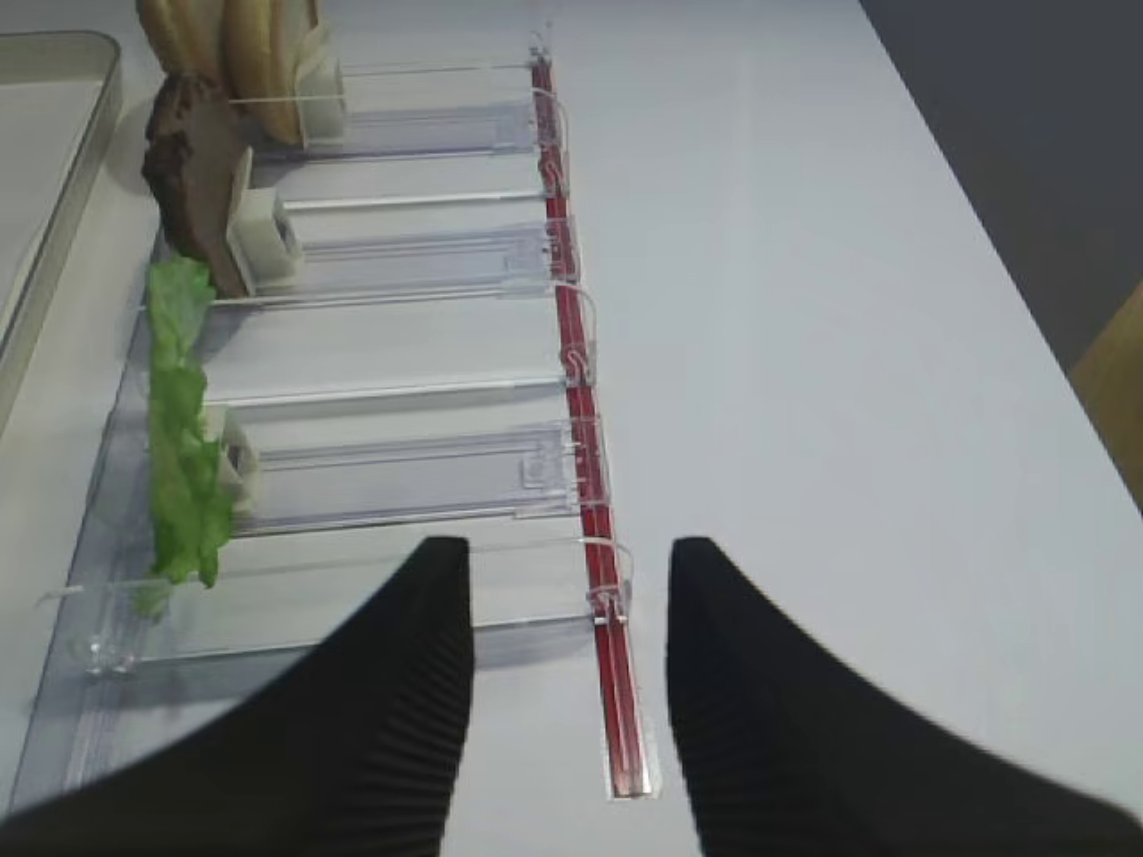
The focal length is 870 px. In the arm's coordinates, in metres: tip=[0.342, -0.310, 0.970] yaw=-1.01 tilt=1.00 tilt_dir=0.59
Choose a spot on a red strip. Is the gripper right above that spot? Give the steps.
Red strip: pixel (613, 647)
Spot straight below the gripper: (590, 824)
Error right in the picture ~ 0.008 m
Error up in the picture ~ 0.055 m
Picture right, in the arm's axes = (cos(yaw), sin(yaw)) = (cos(-1.01), sin(-1.01)) = (0.532, -0.847)
Picture up, in the arm's axes = (-sin(yaw), cos(yaw)) = (0.847, 0.532)
Move = error right * picture right + error up * picture up = 0.008 * (0.532, -0.847) + 0.055 * (0.847, 0.532) = (0.051, 0.022) m
Target = tip + move = (0.342, -0.310) + (0.051, 0.022) = (0.393, -0.288) m
Distance to move = sqrt(0.051**2 + 0.022**2) = 0.056 m
Lined up (within 0.02 m)? 0.056 >= 0.02, so no
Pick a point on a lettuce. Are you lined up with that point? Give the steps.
Lettuce: pixel (191, 507)
Spot straight below the gripper: (590, 824)
Error right in the picture ~ -0.114 m
Error up in the picture ~ 0.073 m
Picture right, in the arm's axes = (cos(yaw), sin(yaw)) = (cos(-1.01), sin(-1.01)) = (0.532, -0.847)
Picture up, in the arm's axes = (-sin(yaw), cos(yaw)) = (0.847, 0.532)
Move = error right * picture right + error up * picture up = -0.114 * (0.532, -0.847) + 0.073 * (0.847, 0.532) = (0.001, 0.135) m
Target = tip + move = (0.342, -0.310) + (0.001, 0.135) = (0.343, -0.175) m
Distance to move = sqrt(0.001**2 + 0.135**2) = 0.135 m
Lined up (within 0.02 m)? 0.135 >= 0.02, so no
